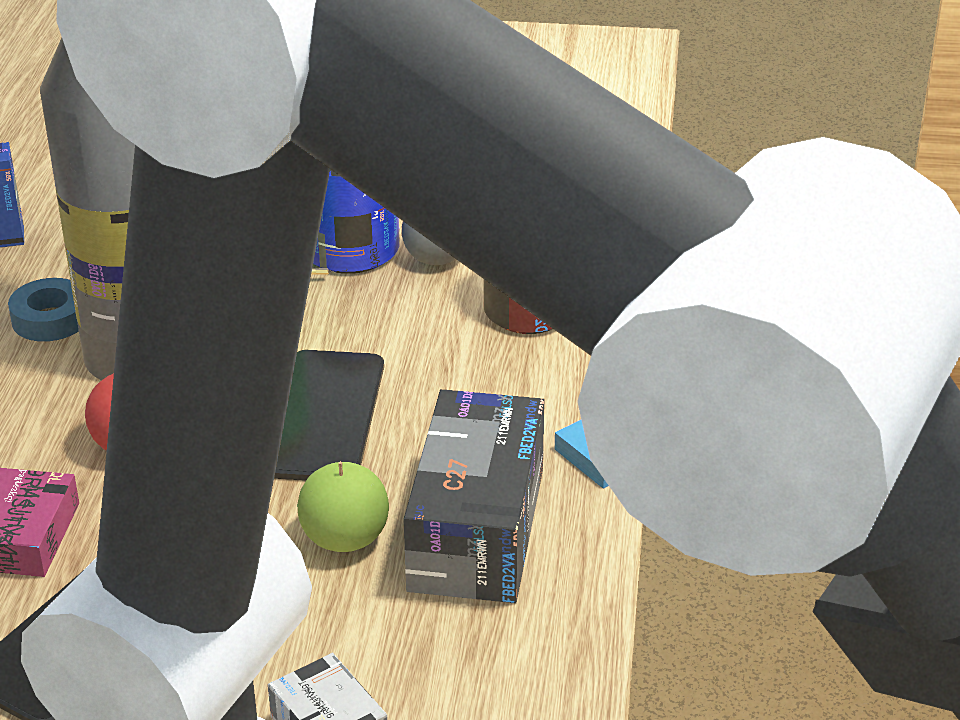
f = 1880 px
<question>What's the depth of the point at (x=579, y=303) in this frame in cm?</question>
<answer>63 cm.</answer>
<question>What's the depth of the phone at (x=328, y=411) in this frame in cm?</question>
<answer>138 cm.</answer>
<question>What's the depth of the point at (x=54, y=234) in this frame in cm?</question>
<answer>159 cm.</answer>
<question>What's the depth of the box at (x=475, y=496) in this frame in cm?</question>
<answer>121 cm.</answer>
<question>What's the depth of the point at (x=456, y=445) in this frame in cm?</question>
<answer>126 cm.</answer>
